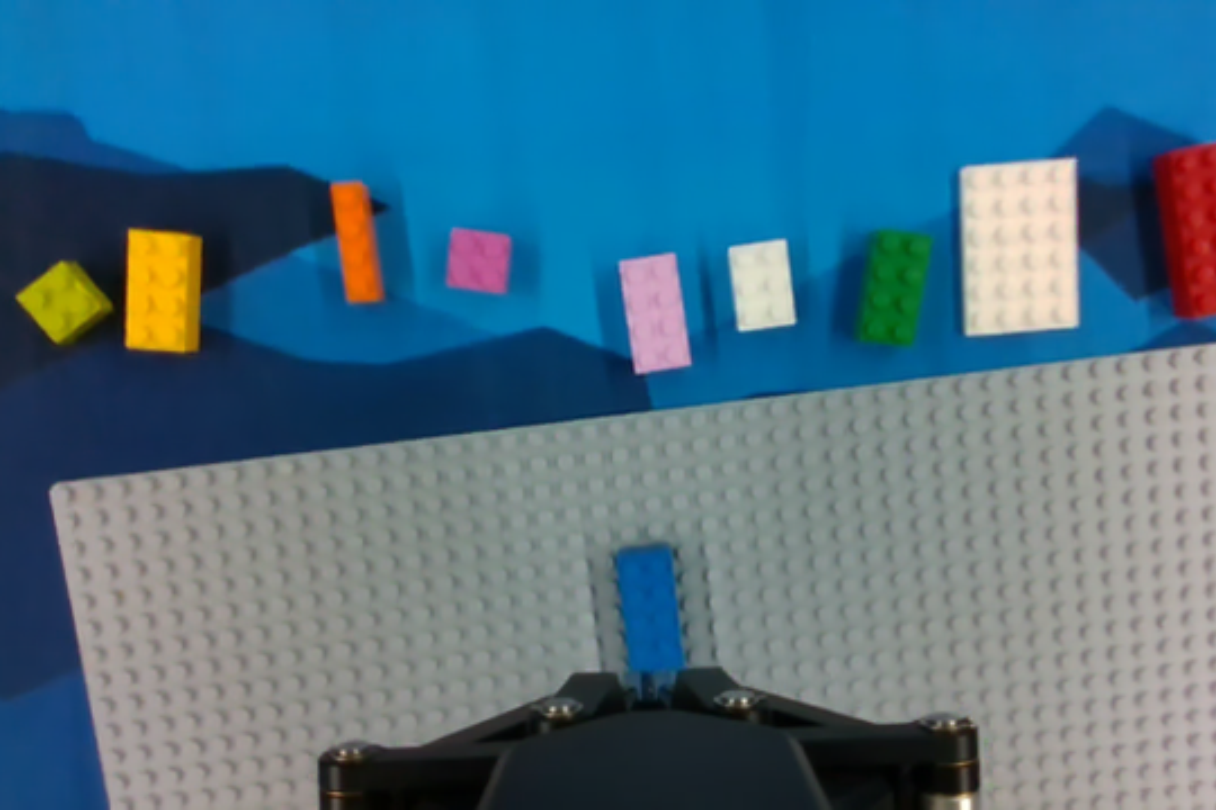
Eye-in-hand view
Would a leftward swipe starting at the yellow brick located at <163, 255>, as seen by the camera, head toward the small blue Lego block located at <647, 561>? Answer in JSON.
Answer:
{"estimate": "no"}
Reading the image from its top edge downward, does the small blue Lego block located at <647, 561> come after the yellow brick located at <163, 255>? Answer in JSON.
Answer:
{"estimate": "yes"}
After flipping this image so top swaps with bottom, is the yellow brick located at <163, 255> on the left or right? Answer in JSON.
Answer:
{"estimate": "left"}
